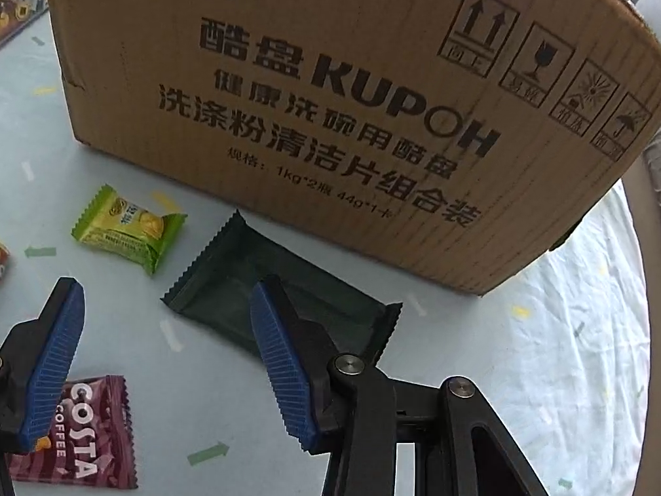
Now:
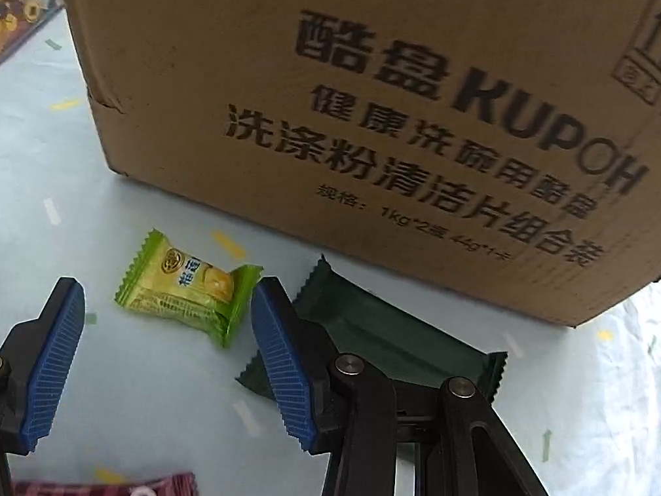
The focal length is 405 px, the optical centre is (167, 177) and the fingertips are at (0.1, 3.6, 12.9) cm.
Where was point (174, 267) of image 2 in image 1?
[118, 211]
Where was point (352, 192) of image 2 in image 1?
[253, 154]
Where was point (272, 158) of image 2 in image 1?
[192, 127]
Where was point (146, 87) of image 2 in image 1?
[102, 72]
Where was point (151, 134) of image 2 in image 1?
[106, 109]
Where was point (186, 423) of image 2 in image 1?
[120, 337]
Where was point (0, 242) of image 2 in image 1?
out of view
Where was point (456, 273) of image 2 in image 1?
[352, 232]
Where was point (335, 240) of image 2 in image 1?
[247, 198]
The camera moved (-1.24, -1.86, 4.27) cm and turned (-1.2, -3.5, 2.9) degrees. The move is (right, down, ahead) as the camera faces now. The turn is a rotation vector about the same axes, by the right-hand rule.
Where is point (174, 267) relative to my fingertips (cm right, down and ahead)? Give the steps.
In image 1: (118, 211)
Lens distortion: small
Without the rotation = (118, 211) rotated by (1.2, 3.5, -2.9) degrees = (145, 204)
Shift in y = 204 − 267 = -63 px
Pixels from centre = 204 − 177 = 27 px
Depth = (focal length × move down − pixels from centre × move ahead) / shift = (405 × (-1.86) − 27 × 4.27) / (-63) = (-753.3 − 115.29) / (-63) = -868.59 / (-63) = 13.8 cm
Right of the camera = (x − centre x) × depth / focal length = (174 − 167) × 13.8 / 405 = 0.2 cm
Down from the camera = (y − centre y) × depth / focal length = (267 − 177) × 13.8 / 405 = 3.1 cm
Offset = (right, down, depth) − fingertips = (0.2, 3.1, 13.8) − (0.1, 3.6, 12.9) = (0.1, -0.5, 0.9) cm
Between the fingers? maybe
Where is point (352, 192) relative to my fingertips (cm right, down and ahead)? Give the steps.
In image 1: (253, 154)
Lens distortion: too large to triangulate
Depth by eye ≈ 11.1 cm
Right of the camera ≈ 5.5 cm
Down from the camera ≈ 0.5 cm
Offset = (right, down, depth) − fingertips = (5.5, 0.5, 11.1) − (0.1, 3.6, 12.9) = (5.4, -3.1, -1.8) cm
Between the fingers? no
